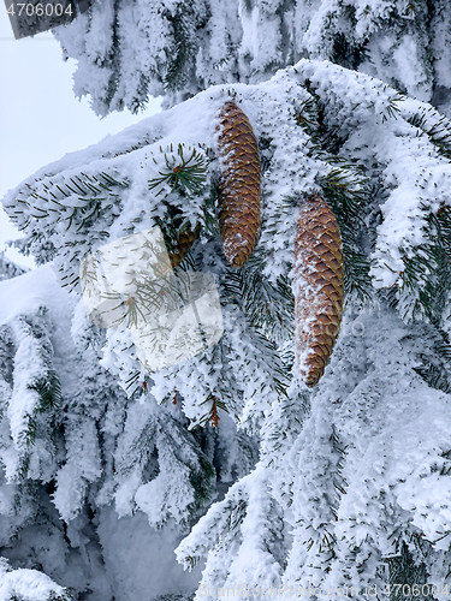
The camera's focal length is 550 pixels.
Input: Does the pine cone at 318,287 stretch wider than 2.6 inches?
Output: no
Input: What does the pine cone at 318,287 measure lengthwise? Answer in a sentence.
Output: I'd say 5.2 inches.
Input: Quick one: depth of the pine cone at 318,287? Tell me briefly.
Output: Close to 15.0 inches.
